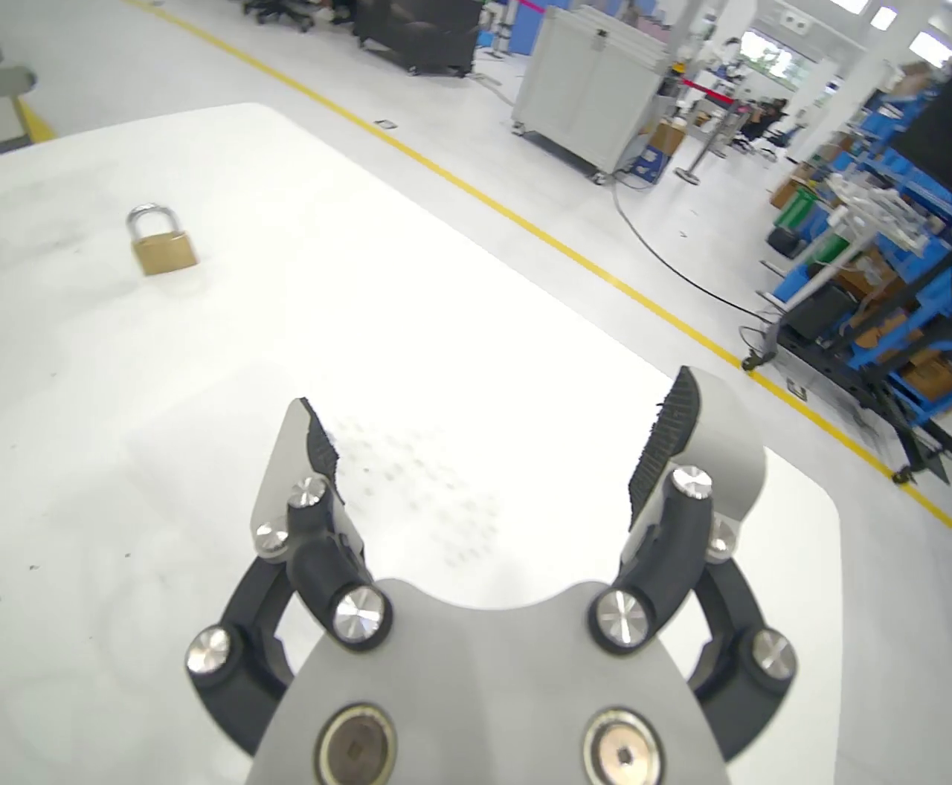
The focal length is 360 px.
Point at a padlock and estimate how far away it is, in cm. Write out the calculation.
Position in the image: (166, 252)
Endpoints: (133, 249), (180, 229)
Span in pixels = sqrt((180 - 133)**2 + (249 - 229)**2) = 51 px
Physical span ~ 4.2 cm
Depth = focal length * physical span / span in pixels = 360 * 4.2 / 51 = 29.6 cm
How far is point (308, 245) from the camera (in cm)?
38.3
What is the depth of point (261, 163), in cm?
44.7
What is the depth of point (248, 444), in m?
0.244
